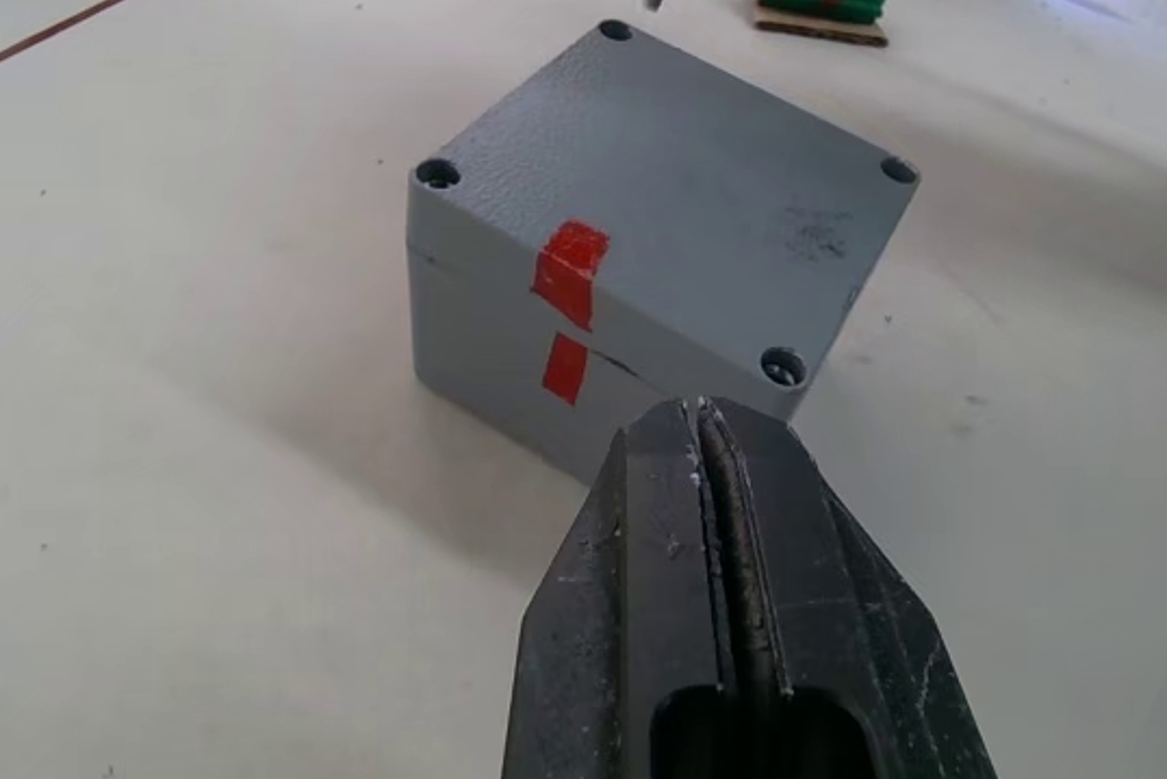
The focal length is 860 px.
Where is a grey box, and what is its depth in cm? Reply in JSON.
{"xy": [738, 218], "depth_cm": 15.9}
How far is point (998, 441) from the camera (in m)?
0.210
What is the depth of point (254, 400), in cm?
18.1
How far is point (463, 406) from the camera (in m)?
0.189
